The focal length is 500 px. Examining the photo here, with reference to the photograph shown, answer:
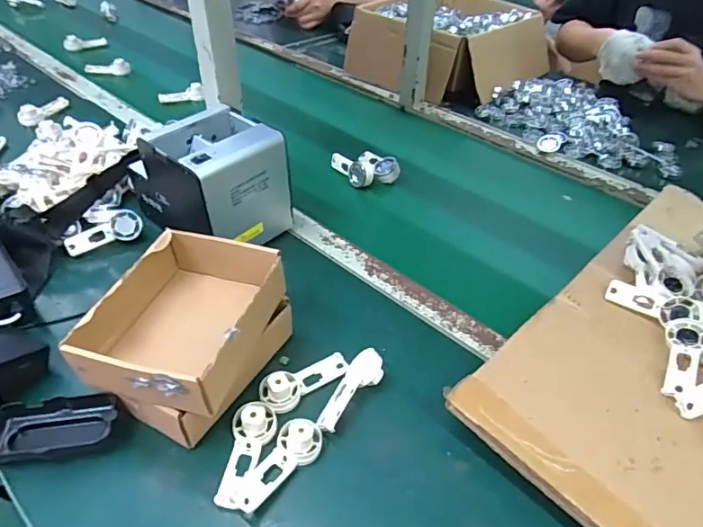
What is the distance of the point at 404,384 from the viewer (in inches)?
20.04

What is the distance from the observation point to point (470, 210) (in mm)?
795

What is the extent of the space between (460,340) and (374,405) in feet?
0.432

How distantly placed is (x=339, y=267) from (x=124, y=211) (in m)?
0.299

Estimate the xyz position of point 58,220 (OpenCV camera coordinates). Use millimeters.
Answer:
(-376, -55, 657)

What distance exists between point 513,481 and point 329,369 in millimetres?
205

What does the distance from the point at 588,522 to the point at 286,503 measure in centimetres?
24.7

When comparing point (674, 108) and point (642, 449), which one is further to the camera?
point (674, 108)

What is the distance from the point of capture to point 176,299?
0.535 meters

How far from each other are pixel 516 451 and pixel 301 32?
141.7 centimetres

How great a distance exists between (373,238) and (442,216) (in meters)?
0.119

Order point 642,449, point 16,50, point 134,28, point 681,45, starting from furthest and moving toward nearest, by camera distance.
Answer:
1. point 134,28
2. point 16,50
3. point 681,45
4. point 642,449

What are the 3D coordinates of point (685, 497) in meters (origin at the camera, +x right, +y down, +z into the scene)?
(0.276, 0.194, 0.408)

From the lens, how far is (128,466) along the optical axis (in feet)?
1.497

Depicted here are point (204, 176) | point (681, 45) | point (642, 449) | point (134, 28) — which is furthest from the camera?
point (134, 28)

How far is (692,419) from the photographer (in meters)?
0.448

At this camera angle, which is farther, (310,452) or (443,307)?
(443,307)

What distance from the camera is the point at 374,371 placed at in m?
0.507

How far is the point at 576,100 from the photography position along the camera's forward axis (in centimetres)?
99.8

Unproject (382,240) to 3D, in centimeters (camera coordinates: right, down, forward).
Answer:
(4.7, -3.5, 77.0)

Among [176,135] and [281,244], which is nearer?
[176,135]

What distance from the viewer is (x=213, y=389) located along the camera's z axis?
0.419 m

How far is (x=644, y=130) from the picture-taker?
1100 mm
